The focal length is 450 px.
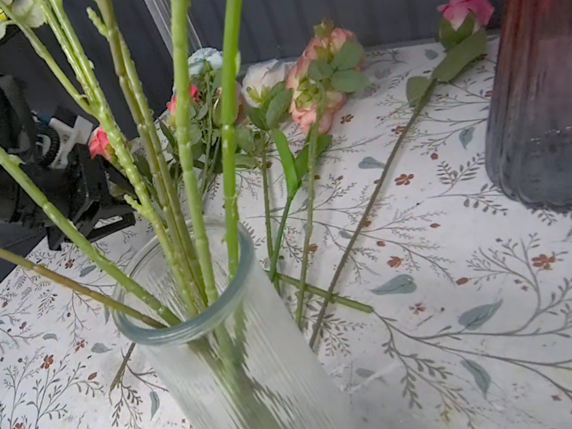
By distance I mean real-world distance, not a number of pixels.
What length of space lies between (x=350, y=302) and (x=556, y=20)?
0.215 meters

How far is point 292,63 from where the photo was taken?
2.496 feet

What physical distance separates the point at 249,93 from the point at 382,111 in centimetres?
18.9

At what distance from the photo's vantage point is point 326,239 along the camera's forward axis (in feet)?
1.524

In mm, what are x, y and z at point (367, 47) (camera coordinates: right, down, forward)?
(110, -235, 756)

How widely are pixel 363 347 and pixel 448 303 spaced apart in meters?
0.068

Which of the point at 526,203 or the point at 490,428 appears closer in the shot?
the point at 490,428

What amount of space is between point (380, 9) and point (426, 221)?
0.383 m

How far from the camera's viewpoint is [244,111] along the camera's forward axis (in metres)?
0.678

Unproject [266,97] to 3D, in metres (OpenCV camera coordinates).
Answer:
(-0.034, -0.153, 0.655)

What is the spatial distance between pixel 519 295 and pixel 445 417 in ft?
0.333

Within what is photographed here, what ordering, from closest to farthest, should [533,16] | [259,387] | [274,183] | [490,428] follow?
1. [259,387]
2. [490,428]
3. [533,16]
4. [274,183]

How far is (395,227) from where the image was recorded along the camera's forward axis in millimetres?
447

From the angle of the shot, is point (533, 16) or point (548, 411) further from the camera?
point (533, 16)

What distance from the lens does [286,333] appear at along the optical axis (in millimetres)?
203

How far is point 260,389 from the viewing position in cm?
19.2

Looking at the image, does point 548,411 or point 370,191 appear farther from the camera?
point 370,191

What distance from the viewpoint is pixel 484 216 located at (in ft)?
1.400

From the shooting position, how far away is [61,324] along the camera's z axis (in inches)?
19.76

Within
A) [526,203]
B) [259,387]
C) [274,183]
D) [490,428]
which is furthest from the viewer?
[274,183]

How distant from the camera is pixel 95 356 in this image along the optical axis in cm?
44.4

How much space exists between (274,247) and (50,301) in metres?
0.321

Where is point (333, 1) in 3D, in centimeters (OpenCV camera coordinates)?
(5.8, -29.6, 73.0)
